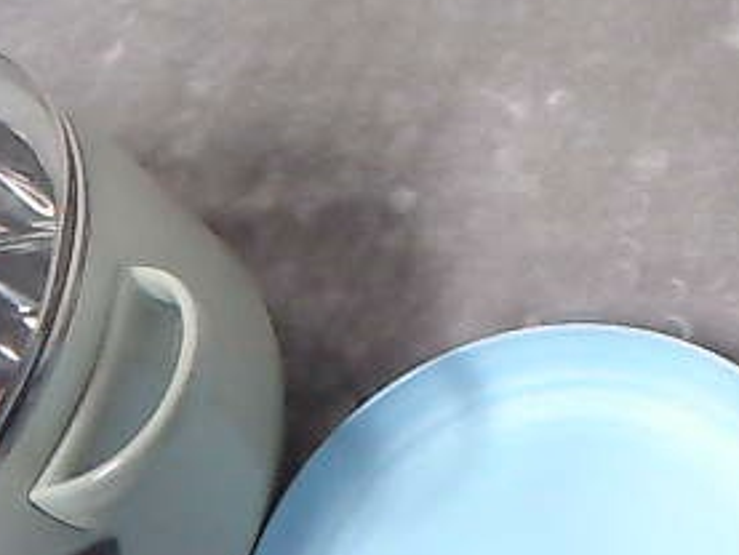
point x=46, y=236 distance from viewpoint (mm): 447
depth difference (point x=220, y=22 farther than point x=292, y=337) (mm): 120
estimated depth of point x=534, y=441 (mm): 390
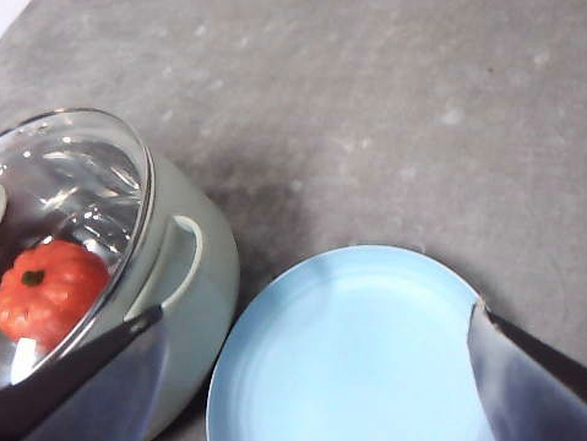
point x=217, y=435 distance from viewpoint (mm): 369
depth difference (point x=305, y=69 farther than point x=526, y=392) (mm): 458
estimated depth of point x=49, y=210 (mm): 459
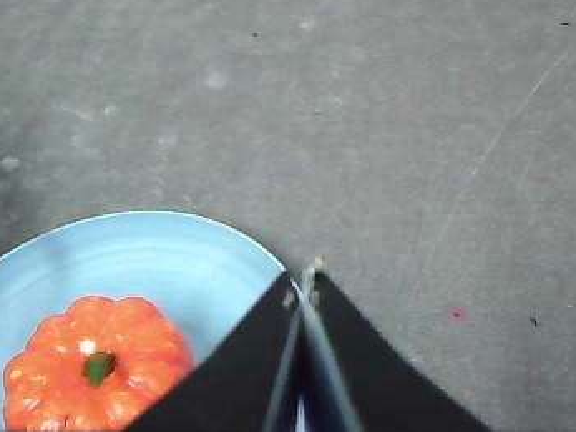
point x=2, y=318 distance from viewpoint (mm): 391
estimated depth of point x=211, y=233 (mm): 399
